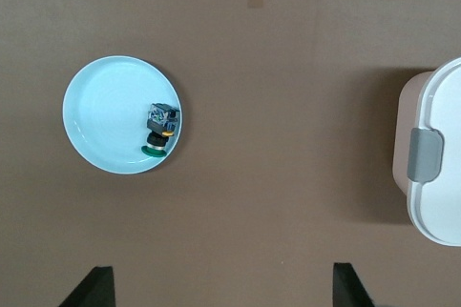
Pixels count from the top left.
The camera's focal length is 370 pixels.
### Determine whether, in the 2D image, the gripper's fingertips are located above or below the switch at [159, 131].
below

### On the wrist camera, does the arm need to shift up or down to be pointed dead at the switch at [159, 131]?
up

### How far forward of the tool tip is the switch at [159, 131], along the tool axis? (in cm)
about 39.2 cm

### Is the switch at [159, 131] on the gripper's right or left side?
left

